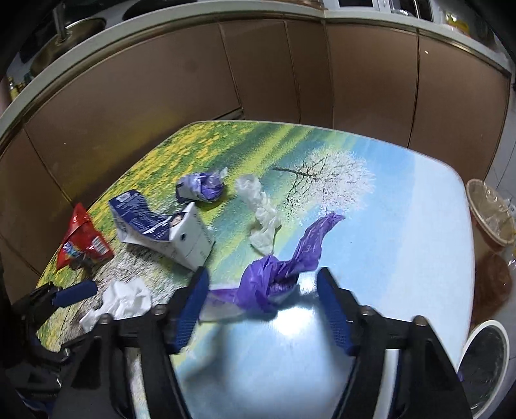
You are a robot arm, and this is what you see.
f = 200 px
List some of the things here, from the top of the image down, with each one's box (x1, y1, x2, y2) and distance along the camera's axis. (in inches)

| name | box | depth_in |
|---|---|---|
| purple plastic bag | [176, 168, 227, 204] | 8.2 |
| crumpled white tissue | [235, 174, 282, 255] | 6.2 |
| white blue carton | [109, 190, 214, 271] | 5.4 |
| crumpled purple wrapper | [201, 212, 344, 321] | 4.7 |
| crumpled white tissue | [79, 278, 152, 332] | 5.0 |

